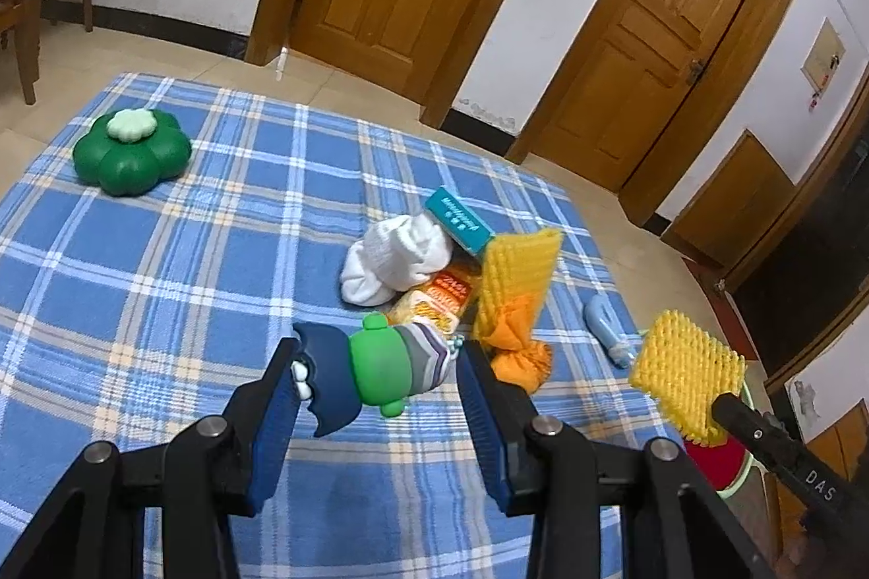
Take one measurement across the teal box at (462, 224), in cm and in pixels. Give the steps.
Real span ≈ 5.0 cm
Opposite edges: (431, 193), (485, 247)
Span in pixels = √((485 − 431)² + (247 − 193)²) = 76 px
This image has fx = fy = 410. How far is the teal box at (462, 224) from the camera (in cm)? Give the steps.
Depth = focal length × real span / span in pixels = 410 × 5.0 / 76 = 27.0 cm
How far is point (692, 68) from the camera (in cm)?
162.6
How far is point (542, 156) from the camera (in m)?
2.127
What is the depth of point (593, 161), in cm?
211.9
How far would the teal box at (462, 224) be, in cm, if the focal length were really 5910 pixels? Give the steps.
Depth = focal length × real span / span in pixels = 5910 × 5.0 / 76 = 388.8 cm
